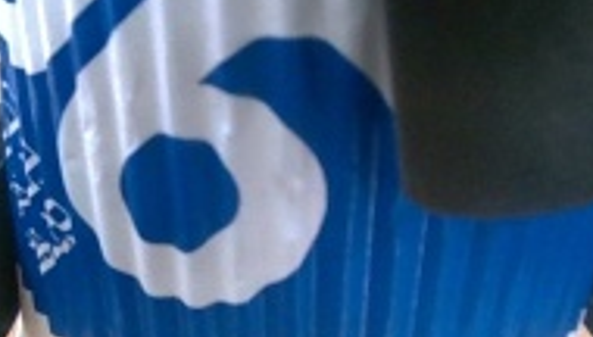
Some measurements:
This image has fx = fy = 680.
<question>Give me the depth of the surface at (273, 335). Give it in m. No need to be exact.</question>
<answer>0.06</answer>
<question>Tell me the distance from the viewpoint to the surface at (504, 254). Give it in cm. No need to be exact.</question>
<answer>6</answer>
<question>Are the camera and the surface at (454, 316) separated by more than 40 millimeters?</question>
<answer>Yes</answer>
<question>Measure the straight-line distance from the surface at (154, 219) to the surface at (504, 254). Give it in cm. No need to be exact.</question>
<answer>3</answer>
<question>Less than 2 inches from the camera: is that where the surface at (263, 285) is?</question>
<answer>No</answer>
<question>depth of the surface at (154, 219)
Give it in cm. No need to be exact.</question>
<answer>6</answer>
